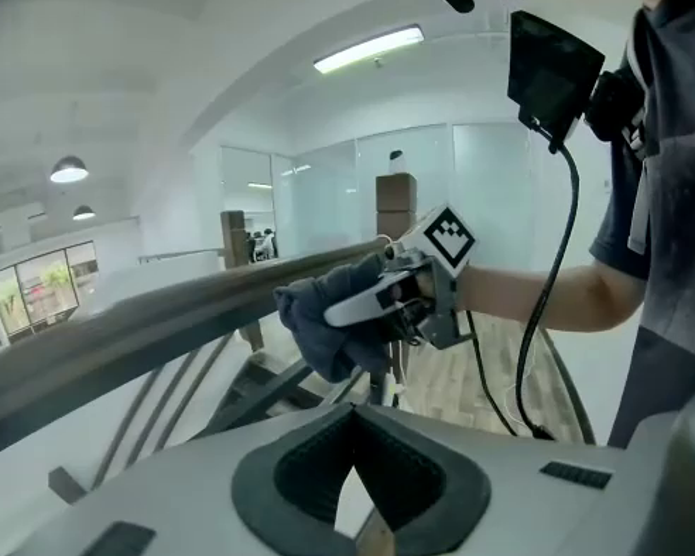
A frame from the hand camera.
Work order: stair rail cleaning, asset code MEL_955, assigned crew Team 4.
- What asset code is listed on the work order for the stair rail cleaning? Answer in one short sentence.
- The asset code is MEL_955.
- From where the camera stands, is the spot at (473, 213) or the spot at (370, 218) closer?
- the spot at (473, 213)
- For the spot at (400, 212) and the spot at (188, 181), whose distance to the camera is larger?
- the spot at (188, 181)
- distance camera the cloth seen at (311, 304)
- 22 centimetres
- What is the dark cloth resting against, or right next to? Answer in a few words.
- The long handrail
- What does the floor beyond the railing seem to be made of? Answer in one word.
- Wood
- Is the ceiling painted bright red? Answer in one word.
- No
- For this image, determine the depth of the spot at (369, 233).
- 277 centimetres
